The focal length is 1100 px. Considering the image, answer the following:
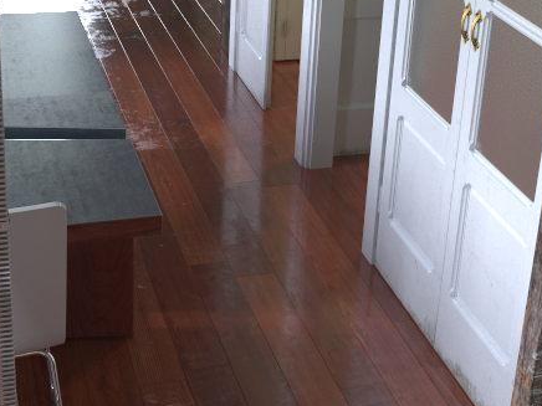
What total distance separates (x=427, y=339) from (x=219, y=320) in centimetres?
67

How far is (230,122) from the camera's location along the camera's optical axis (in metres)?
5.05

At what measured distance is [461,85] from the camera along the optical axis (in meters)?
3.15

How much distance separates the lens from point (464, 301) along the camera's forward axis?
10.9 feet

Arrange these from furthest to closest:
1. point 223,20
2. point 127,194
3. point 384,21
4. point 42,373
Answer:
point 223,20, point 384,21, point 42,373, point 127,194

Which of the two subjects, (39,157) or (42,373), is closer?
(39,157)

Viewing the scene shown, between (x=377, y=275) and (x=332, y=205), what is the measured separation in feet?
1.73

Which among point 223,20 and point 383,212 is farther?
point 223,20

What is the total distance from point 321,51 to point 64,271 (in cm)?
217

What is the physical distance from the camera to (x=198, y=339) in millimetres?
3541

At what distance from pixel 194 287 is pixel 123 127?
28.1 inches

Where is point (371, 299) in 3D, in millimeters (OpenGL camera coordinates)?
(341, -327, -3785)

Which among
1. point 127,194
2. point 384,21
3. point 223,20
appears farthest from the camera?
point 223,20

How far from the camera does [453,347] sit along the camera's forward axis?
3400 millimetres

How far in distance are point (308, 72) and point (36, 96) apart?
132cm

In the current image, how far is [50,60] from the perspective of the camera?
3820 mm

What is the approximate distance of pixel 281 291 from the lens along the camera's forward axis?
381 centimetres

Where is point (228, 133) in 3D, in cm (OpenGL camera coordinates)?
(-19, 31, -494)

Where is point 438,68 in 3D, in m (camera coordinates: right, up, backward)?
(0.51, 0.41, -3.33)

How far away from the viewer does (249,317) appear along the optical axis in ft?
12.0

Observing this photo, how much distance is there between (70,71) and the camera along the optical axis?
374cm

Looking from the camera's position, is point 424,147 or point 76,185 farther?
point 424,147

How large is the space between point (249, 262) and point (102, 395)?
2.86ft
